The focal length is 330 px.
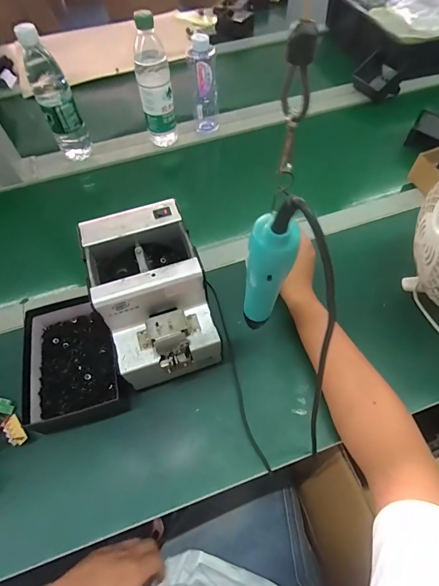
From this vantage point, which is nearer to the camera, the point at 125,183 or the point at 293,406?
the point at 293,406

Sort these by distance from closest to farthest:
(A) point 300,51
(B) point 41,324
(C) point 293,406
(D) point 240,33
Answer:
(A) point 300,51 < (C) point 293,406 < (B) point 41,324 < (D) point 240,33

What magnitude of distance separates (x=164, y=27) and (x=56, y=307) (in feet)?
3.585

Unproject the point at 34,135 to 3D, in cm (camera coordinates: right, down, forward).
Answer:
(-58.0, -49.3, 102.8)

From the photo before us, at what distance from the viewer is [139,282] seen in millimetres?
358

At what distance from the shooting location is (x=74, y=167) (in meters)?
0.709

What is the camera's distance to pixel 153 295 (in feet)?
1.194

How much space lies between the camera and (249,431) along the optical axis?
1.341 feet

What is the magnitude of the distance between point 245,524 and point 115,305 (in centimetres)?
40.8

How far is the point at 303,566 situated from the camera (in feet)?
1.568

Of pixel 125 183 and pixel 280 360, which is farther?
pixel 125 183

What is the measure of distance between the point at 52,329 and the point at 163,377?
0.193 m

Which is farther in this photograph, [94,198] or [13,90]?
[13,90]

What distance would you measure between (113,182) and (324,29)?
0.842 metres

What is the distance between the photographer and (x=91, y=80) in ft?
2.917

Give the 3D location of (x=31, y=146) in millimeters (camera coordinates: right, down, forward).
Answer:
(-594, -463, 1037)

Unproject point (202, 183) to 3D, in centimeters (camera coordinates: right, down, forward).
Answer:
(-4.3, -28.3, 85.0)

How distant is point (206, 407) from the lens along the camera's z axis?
1.412 feet

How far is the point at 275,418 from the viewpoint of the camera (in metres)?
0.423

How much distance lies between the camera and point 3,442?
0.400m

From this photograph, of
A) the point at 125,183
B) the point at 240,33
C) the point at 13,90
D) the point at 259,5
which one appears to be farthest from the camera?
the point at 259,5

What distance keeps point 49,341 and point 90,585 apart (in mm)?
292

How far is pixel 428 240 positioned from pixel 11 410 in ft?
1.927
